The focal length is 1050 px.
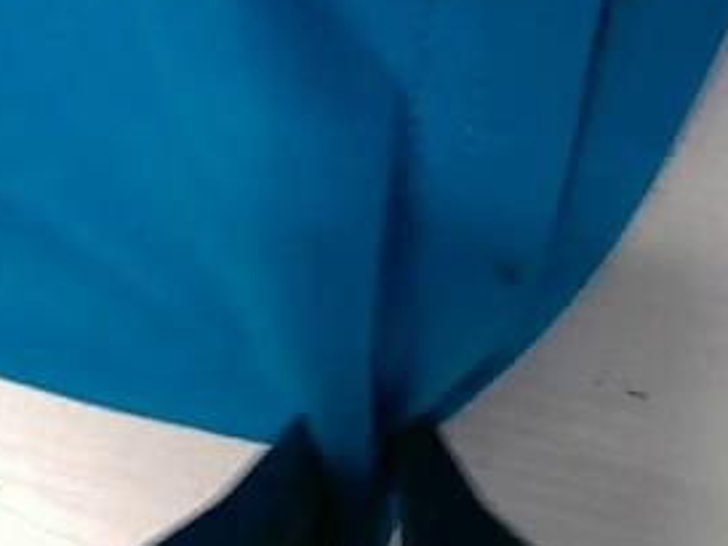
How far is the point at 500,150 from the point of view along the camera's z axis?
0.417ft

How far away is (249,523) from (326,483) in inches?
1.73

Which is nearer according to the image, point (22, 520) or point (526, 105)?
point (526, 105)

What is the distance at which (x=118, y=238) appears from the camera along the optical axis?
0.148m

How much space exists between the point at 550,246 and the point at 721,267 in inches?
0.84

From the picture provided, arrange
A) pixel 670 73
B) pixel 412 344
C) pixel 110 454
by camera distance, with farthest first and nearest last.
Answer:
1. pixel 110 454
2. pixel 412 344
3. pixel 670 73

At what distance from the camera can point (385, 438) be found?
0.475 feet

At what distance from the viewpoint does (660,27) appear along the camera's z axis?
11.7 centimetres

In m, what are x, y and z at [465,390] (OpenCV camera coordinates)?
(0.014, 0.016, 0.142)

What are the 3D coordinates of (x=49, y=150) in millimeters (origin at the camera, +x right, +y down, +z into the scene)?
(-43, -17, 145)

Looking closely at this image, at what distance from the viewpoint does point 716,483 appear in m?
0.140

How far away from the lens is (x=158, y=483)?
0.169 m

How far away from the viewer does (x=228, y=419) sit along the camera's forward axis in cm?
15.7

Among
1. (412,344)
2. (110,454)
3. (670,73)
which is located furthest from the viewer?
(110,454)

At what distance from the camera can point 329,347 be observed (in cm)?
14.1

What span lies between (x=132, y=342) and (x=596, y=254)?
0.227 feet

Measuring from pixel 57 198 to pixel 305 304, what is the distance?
3.9 centimetres

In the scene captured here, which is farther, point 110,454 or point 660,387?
point 110,454

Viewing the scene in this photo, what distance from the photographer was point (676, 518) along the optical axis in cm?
14.4

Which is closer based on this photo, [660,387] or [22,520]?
[660,387]

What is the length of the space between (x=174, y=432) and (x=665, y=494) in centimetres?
7.5

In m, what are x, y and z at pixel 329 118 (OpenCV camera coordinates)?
(-0.004, -0.019, 0.129)

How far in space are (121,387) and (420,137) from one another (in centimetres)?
6.4
